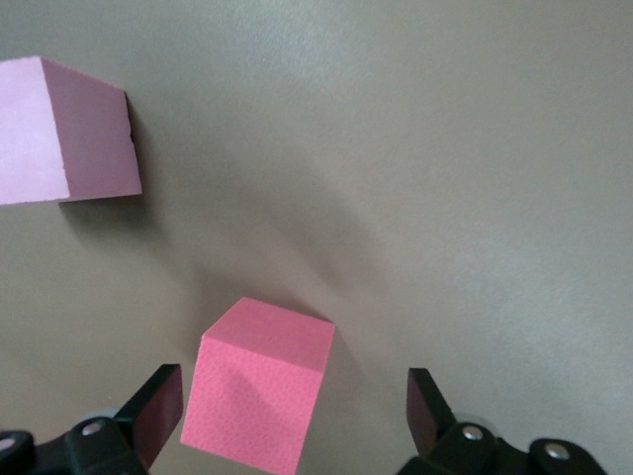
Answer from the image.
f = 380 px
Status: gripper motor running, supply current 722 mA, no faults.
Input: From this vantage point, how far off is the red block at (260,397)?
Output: Around 17.8 cm.
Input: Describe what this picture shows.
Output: Two pink foam-like blocks sit on a plain greyish-beige surface, with the black fingers of a gripper reaching in from the bottom edge.
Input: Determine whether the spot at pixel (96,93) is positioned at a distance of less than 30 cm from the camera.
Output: yep
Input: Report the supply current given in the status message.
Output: 722 mA
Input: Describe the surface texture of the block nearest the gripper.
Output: It has a finely speckled, slightly pitted texture, like foam.
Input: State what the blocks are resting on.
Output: A plain greyish-beige surface.
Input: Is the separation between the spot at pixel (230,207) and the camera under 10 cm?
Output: nope
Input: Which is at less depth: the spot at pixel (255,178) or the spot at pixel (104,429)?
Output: The spot at pixel (104,429), it seems.
